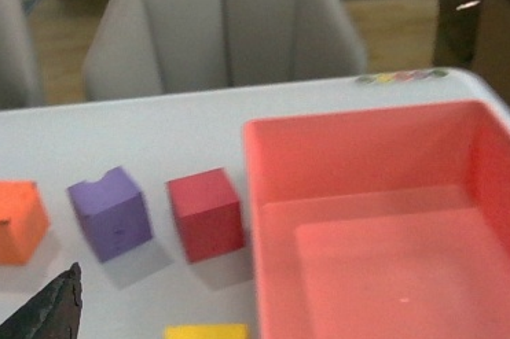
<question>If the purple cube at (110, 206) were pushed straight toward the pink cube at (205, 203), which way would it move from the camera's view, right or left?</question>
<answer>right</answer>
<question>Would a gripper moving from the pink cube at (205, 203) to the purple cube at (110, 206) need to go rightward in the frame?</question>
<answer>no</answer>
